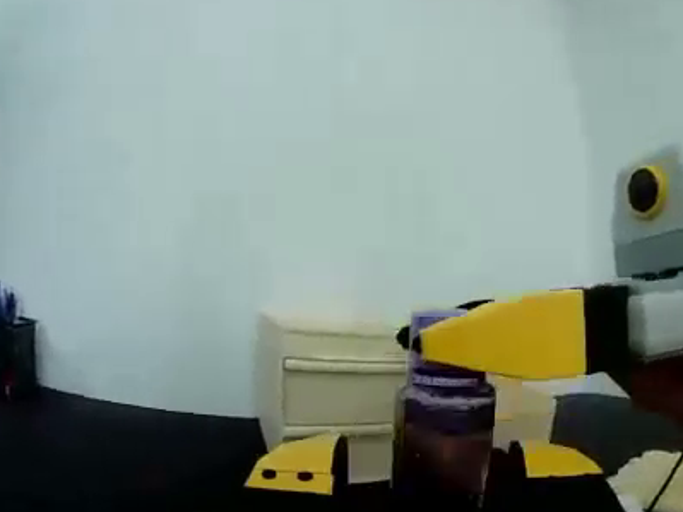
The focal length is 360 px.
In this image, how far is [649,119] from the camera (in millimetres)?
573

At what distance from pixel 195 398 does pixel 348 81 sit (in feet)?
1.75

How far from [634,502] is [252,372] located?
18.30 inches

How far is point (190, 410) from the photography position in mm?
440

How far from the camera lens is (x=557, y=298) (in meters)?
0.09

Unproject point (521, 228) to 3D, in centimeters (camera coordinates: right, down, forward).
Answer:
(35.3, -5.8, 65.7)

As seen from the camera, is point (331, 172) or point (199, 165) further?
point (331, 172)

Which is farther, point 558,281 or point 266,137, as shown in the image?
point 558,281

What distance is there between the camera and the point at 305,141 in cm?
53.0

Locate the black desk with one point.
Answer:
(71, 463)

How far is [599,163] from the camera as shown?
715mm

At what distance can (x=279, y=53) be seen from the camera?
52.6cm

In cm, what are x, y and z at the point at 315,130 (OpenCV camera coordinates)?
(-4.5, -19.0, 53.6)

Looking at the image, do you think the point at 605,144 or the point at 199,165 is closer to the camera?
the point at 199,165

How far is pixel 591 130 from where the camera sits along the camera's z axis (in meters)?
0.74

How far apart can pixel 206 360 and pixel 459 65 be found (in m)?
0.69

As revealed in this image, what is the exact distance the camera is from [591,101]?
741 mm

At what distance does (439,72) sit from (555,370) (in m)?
0.67
